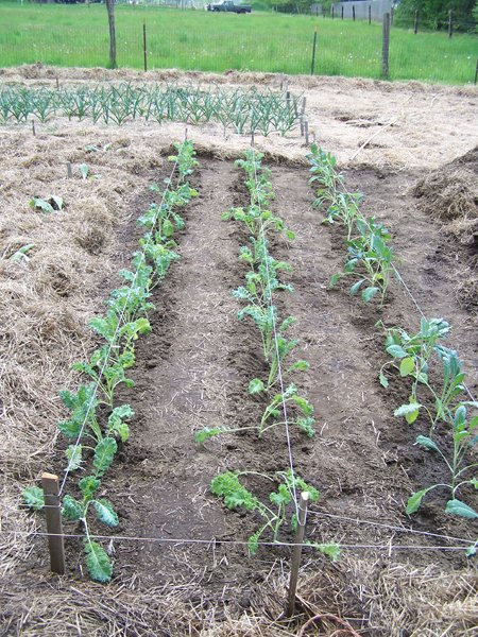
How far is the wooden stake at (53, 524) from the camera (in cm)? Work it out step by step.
Edge pixels: (49, 473), (57, 574)
Physical size: about 38.9 cm
Apparent size = sqrt((57 - 49)^2 + (574 - 473)^2) = 101 px
Focal length: about 620 px
Distance = focal length * physical size / apparent size = 620 * 38.9 / 101 = 238.8 cm
